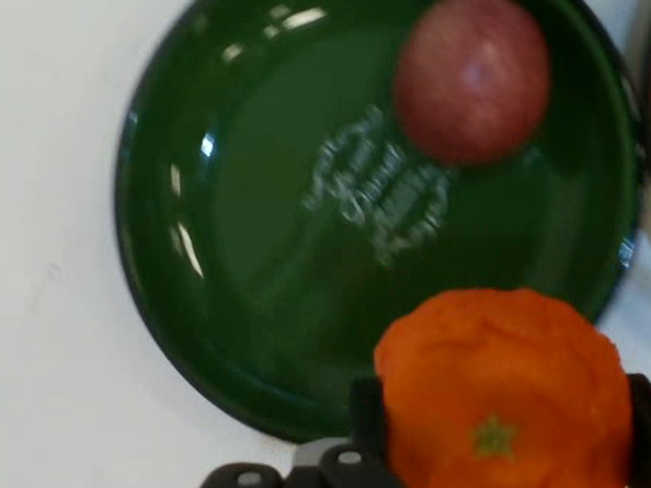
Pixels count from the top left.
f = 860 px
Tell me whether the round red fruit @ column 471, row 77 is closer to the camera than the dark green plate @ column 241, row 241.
Yes

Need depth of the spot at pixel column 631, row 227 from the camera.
Maybe 12.8 in.

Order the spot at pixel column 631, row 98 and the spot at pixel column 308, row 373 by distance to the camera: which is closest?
The spot at pixel column 631, row 98 is in front.

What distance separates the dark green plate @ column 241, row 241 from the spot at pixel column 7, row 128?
5.5 in or so.

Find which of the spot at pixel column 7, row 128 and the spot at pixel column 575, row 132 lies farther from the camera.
The spot at pixel column 7, row 128.

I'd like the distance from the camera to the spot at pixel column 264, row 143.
It's about 15.6 in away.

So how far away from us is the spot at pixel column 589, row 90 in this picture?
Roughly 13.3 in.

